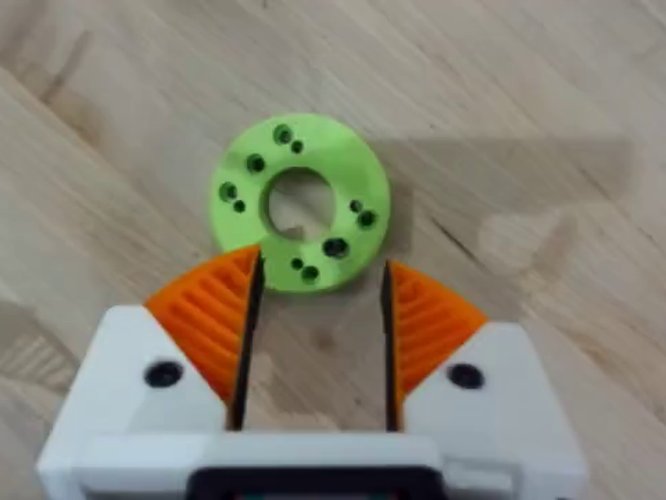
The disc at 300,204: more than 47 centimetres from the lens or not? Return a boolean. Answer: false
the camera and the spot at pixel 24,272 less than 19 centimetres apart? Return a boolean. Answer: false
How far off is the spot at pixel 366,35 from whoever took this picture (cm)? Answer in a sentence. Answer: The range from the camera to the spot at pixel 366,35 is 26.0 centimetres.
